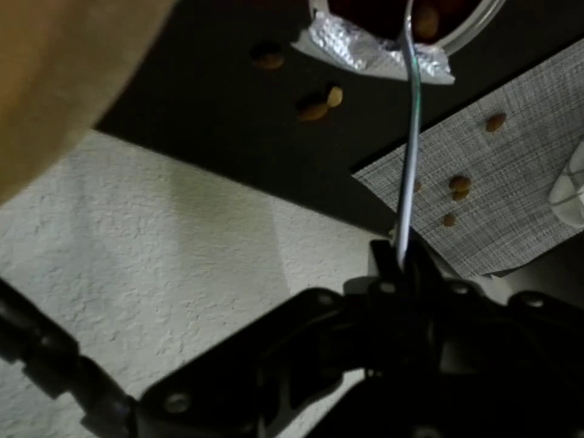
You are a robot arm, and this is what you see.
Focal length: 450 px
Depth order question: does pixel 349,114 come after pixel 41,121 going away from the camera? Yes or no? yes
How far do you reckon pixel 90,169 is from pixel 64,409? Approximately 14 cm.
Which is nearer to the camera, would you say: pixel 64,409 or pixel 253,176? That's pixel 64,409.
